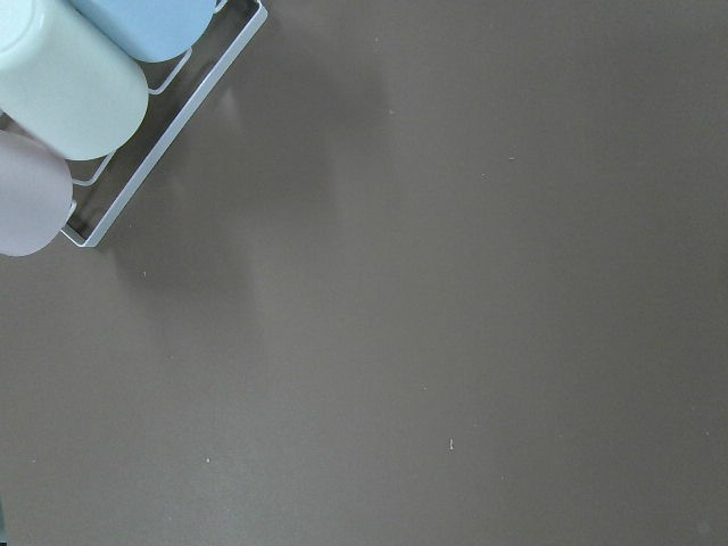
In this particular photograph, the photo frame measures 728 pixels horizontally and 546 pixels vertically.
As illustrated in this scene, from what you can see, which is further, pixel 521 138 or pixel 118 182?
pixel 118 182

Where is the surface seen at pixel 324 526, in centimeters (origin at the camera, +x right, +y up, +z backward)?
(-3.0, -18.9, -39.9)

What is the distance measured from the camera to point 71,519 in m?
0.428

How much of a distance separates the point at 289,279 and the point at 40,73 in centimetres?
19.9

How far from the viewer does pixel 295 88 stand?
1.268 feet

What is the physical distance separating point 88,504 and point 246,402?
0.161 m

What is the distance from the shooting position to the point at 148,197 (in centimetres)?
40.7

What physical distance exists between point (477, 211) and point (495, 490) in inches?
7.92

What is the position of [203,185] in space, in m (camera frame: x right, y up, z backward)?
(-0.122, 0.068, -0.400)

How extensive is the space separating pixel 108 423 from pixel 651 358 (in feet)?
1.340

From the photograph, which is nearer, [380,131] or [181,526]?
[380,131]

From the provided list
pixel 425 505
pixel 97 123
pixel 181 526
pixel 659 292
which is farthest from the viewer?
pixel 181 526

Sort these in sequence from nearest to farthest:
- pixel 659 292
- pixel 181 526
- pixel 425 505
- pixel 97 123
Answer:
1. pixel 97 123
2. pixel 659 292
3. pixel 425 505
4. pixel 181 526

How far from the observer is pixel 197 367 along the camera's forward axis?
0.408 meters

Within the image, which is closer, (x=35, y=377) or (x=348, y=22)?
(x=348, y=22)

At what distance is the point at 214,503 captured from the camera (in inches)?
16.17

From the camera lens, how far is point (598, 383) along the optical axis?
36.7cm

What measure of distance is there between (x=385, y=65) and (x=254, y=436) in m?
0.291

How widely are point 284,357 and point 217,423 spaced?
7.5 centimetres

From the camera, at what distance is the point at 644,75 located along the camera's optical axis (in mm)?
353

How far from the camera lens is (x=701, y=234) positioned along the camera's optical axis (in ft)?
1.160

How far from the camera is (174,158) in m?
0.402

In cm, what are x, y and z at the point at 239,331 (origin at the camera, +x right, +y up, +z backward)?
(-9.5, -4.2, -40.1)
